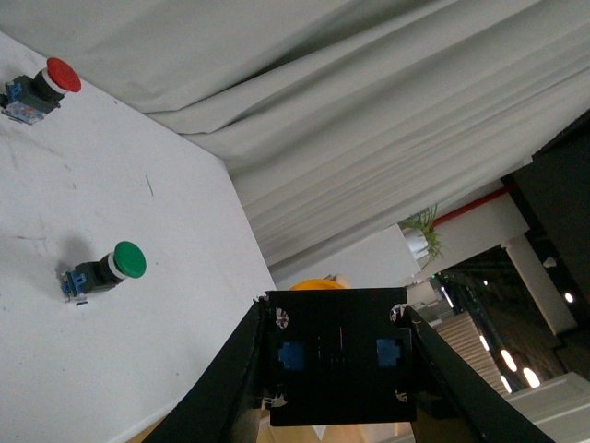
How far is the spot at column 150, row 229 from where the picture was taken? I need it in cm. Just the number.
53.1
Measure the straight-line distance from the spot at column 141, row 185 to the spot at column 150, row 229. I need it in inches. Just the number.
3.0
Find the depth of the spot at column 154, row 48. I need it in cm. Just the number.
52.1
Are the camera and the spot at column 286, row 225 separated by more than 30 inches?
yes
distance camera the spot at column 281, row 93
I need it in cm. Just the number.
75.0
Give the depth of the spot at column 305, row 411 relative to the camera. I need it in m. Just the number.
0.079
